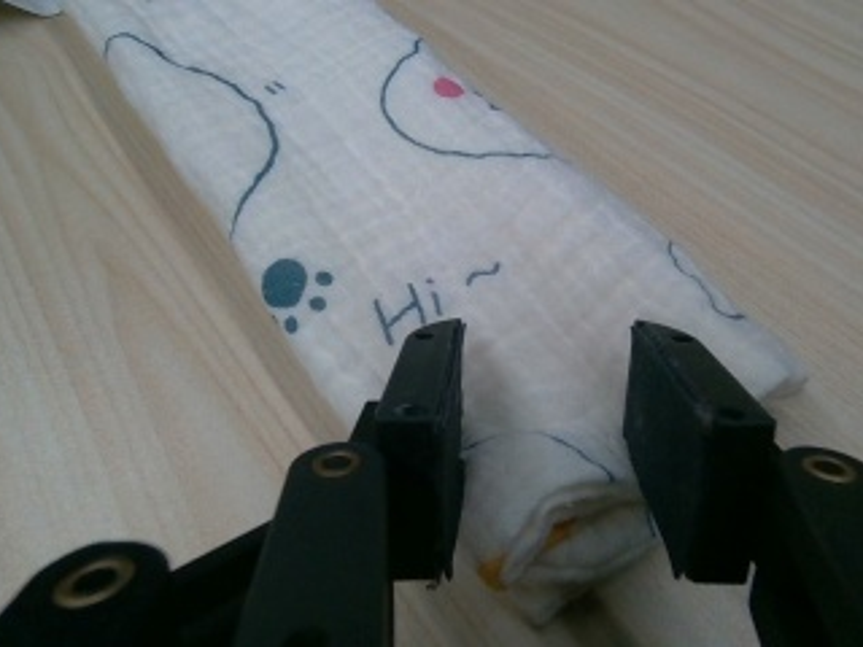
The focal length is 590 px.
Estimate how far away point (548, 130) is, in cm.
16.3
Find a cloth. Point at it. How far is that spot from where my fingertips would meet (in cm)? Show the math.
Where the fingertips would meet: at (533, 357), depth: about 11.2 cm
Cloth: at (411, 219), depth: about 12.8 cm
Forward = object depth - fingertip depth = 12.8 - 11.2 = 1.6 cm
Right of the fingertips: about -2.5 cm
Down from the fingertips: about -2.9 cm
Straight-line distance = sqrt(forward^2 + right^2 + down^2) = sqrt(1.6^2 + (-2.5)^2 + (-2.9)^2) = 4.1 cm
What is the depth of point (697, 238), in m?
0.141
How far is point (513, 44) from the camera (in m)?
0.184
